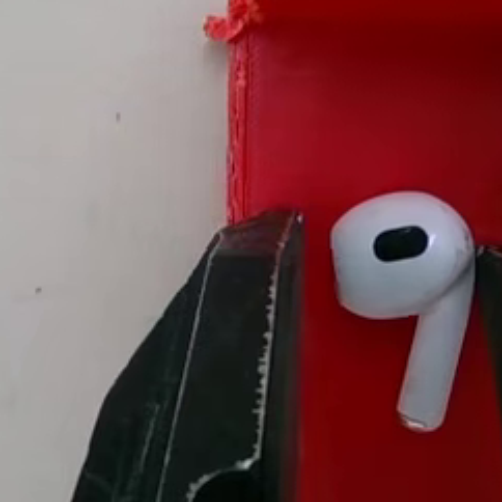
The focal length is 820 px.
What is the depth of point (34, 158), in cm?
11.7
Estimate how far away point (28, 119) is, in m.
0.12
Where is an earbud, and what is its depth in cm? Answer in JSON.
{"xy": [405, 252], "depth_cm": 10.0}
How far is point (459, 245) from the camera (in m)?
0.10
